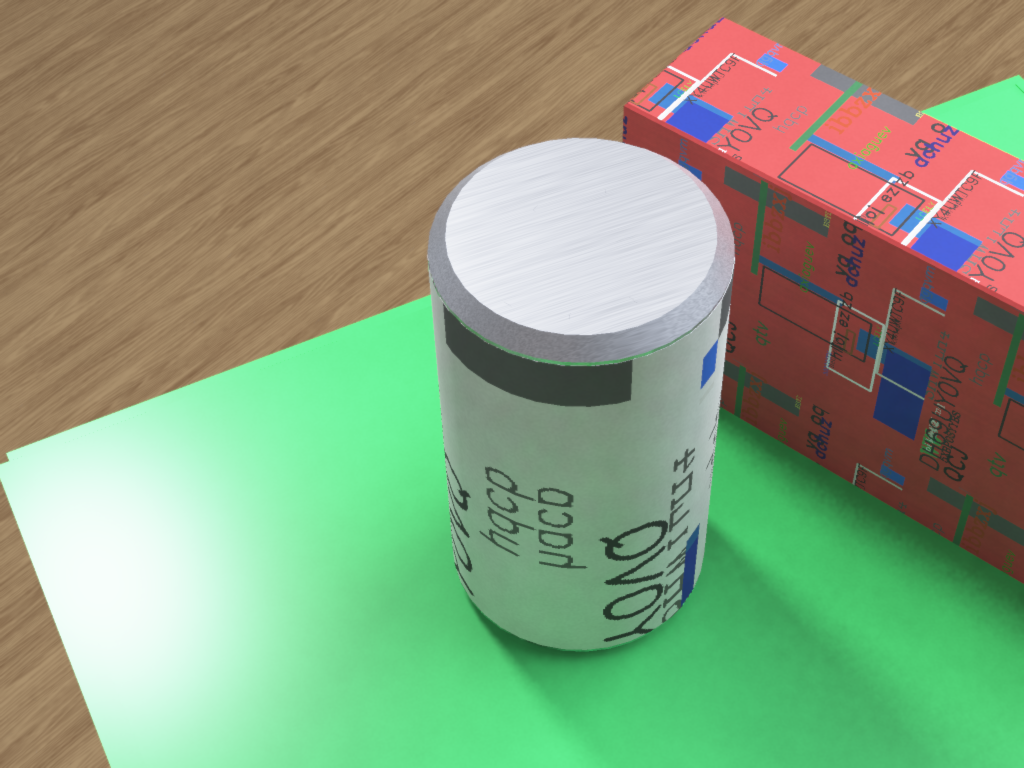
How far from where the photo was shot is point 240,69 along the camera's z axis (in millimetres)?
2528

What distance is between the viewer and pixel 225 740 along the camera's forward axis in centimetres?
45.1

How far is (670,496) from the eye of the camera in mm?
420

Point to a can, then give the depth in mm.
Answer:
[580,385], 377 mm

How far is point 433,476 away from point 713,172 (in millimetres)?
117

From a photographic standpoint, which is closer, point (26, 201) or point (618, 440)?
point (618, 440)

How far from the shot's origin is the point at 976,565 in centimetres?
47.8

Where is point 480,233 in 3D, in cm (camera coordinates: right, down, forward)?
(-0.7, -3.2, 39.0)

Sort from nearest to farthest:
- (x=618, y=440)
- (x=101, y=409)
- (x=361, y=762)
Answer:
1. (x=618, y=440)
2. (x=361, y=762)
3. (x=101, y=409)

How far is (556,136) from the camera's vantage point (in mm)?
2428

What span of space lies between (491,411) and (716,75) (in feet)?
0.396

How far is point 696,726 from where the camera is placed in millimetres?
451

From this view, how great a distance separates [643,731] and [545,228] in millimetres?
136

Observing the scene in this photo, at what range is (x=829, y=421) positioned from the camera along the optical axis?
484 millimetres

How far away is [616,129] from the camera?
7.987ft

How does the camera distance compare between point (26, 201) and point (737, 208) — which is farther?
point (26, 201)

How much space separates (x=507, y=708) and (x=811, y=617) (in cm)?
8.2

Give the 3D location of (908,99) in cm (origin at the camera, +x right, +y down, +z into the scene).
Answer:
(53.4, -38.3, 245.8)
